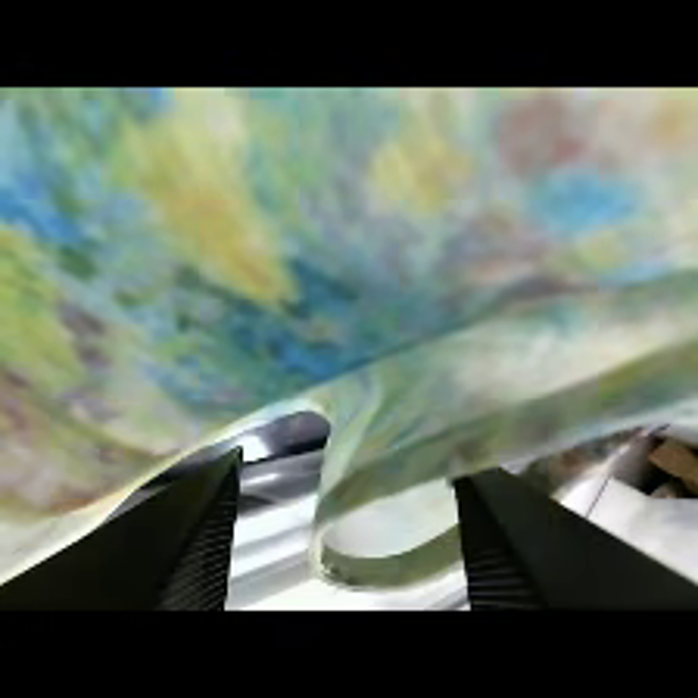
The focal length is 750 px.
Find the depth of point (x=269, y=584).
I'd estimate 33.1 cm.
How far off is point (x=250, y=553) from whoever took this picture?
Roughly 31.0 cm.
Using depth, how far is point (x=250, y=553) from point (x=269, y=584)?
Just about 2.9 cm.
